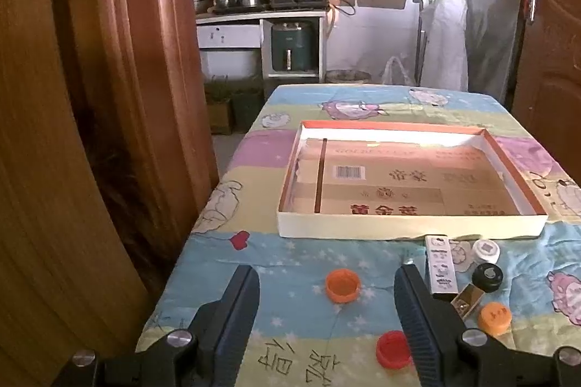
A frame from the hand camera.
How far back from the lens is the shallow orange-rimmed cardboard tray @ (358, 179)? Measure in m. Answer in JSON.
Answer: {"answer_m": 0.426}
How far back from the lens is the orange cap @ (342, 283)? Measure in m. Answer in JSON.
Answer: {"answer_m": 0.285}
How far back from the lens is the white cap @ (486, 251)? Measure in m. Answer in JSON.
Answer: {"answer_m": 0.309}
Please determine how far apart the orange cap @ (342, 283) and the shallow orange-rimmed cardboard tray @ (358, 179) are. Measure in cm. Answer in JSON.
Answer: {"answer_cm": 17.0}
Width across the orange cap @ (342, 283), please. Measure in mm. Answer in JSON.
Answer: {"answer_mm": 30}
